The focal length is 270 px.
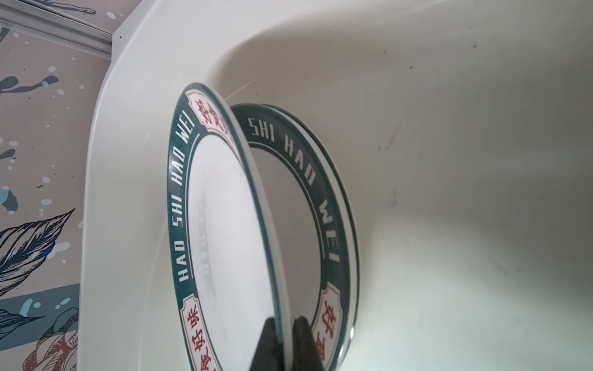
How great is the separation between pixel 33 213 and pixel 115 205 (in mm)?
419

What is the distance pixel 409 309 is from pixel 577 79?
10.4 centimetres

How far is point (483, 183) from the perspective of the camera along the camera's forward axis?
11.2 centimetres

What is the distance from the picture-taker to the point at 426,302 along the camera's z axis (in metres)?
0.127

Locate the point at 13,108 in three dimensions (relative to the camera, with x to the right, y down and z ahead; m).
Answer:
(-0.496, -0.127, 0.448)

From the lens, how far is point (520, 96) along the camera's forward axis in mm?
102

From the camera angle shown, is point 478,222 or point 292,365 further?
point 478,222

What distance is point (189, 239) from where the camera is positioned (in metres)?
0.209

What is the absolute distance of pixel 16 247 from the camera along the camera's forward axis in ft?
1.523

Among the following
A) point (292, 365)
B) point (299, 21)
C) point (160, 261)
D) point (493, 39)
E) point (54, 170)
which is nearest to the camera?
point (292, 365)

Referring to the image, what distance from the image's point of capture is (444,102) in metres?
0.118

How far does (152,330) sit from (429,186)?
0.833ft

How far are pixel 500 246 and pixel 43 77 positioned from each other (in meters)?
0.691

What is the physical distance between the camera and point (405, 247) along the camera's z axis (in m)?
0.133

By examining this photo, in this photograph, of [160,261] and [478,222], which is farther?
[160,261]

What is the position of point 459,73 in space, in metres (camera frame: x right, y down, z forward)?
(0.067, -0.043, 0.112)

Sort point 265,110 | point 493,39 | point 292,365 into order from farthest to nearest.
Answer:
point 265,110, point 493,39, point 292,365

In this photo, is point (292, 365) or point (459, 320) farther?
point (459, 320)

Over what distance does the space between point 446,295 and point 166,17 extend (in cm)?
18.3

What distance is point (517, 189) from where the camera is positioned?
0.105 meters

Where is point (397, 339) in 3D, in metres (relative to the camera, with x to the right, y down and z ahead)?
(0.049, 0.069, 0.135)

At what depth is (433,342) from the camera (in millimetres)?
125

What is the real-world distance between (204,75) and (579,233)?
0.651 feet
